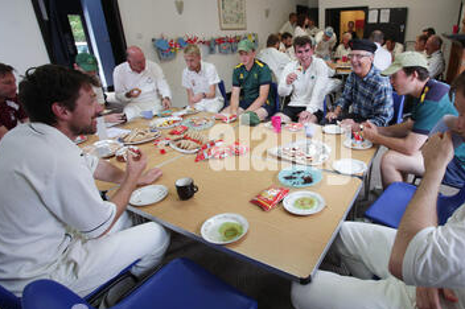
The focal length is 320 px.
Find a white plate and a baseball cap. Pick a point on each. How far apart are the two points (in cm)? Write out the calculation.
White plate: pixel (301, 148), depth: about 170.5 cm
Baseball cap: pixel (406, 62), depth: about 171.5 cm
Difference in the image plane: about 71.5 cm
Depth difference = 171.5 - 170.5 = 1.0 cm
Total distance = sqrt(difference in the image plane^2 + depth difference^2) = sqrt(71.5^2 + 1.0^2) = 71.5 cm
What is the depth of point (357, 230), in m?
1.331
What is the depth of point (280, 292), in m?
1.643
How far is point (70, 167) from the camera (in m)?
1.098
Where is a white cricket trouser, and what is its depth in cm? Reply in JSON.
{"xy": [370, 295], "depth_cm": 106.5}
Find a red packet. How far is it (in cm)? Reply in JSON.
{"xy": [270, 197], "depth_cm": 129.5}
